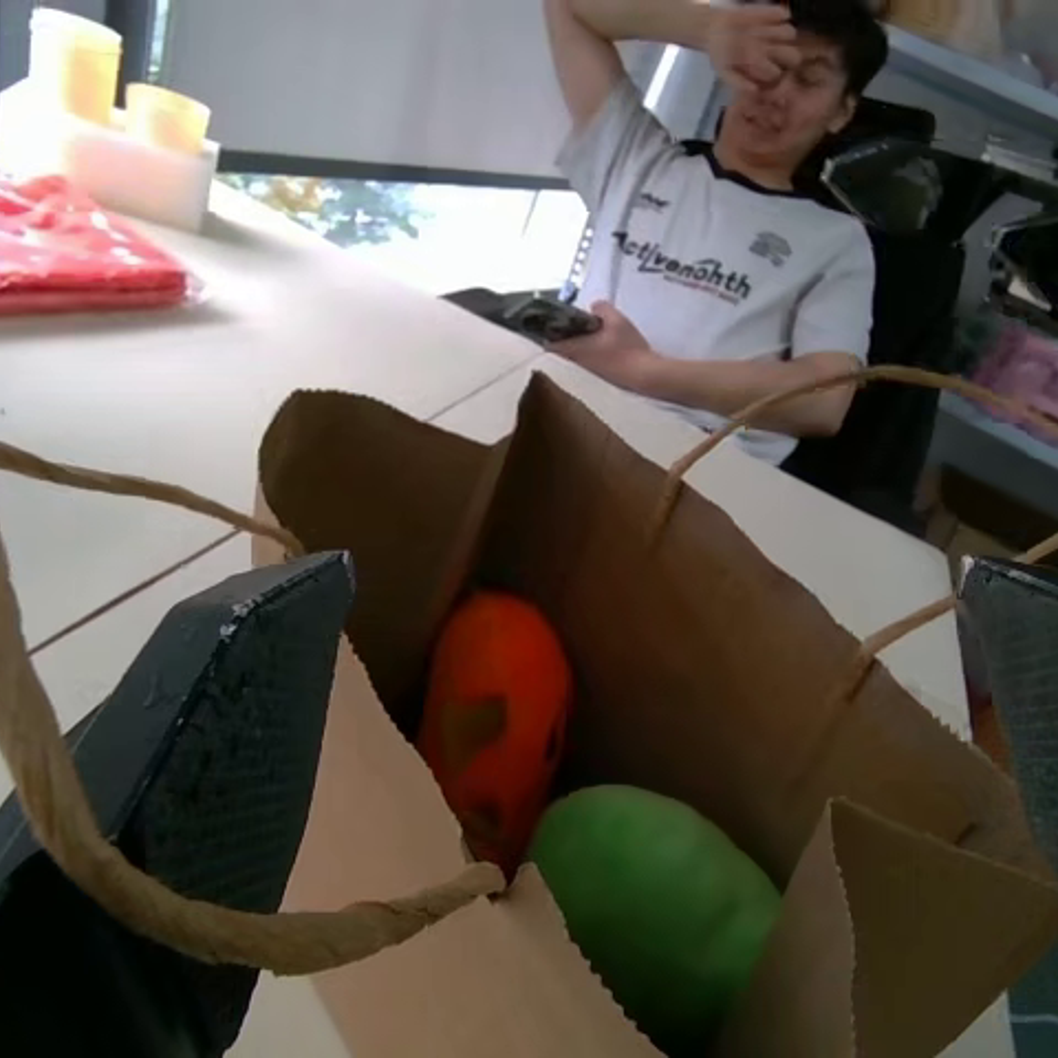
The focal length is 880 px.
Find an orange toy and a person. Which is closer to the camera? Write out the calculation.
Orange toy: pixel (494, 715), depth ~ 24.6 cm
Person: pixel (724, 241), depth ~ 103.5 cm
Compare the depths: 24.6 < 103.5
Answer: orange toy
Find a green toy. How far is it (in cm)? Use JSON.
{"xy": [651, 904], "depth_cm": 20.7}
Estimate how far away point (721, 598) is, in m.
0.249
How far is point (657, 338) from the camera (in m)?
1.081
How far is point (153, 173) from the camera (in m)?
0.672
